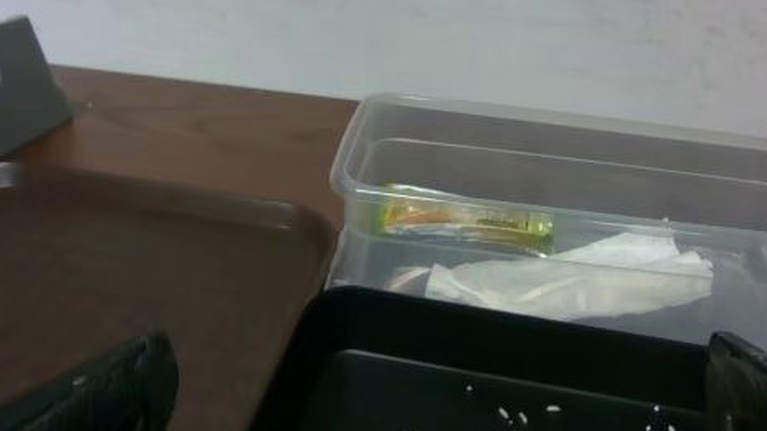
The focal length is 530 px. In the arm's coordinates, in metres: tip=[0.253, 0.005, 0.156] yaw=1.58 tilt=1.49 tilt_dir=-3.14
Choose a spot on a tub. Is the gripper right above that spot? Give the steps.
Tub: pixel (600, 159)
Where the gripper would land: below the picture
Gap right in the picture ≈ 0.129 m
Gap up in the picture ≈ 0.284 m
Picture right, in the arm's axes = (cos(yaw), sin(yaw)) = (cos(1.58), sin(1.58)) = (-0.009, 1.000)
Picture up, in the arm's axes = (-sin(yaw), cos(yaw)) = (-1.000, -0.009)
Move = gap right × picture right + gap up × picture up = 0.129 × (-0.009, 1.000) + 0.284 × (-1.000, -0.009) = (-0.285, 0.126) m
Goal = tip + move = (0.253, 0.005) + (-0.285, 0.126) = (-0.032, 0.131) m
Length of the move = √((-0.285)² + 0.126²) = 0.312 m
Lined up (within 0.02 m)? 0.312 ≥ 0.02, so no
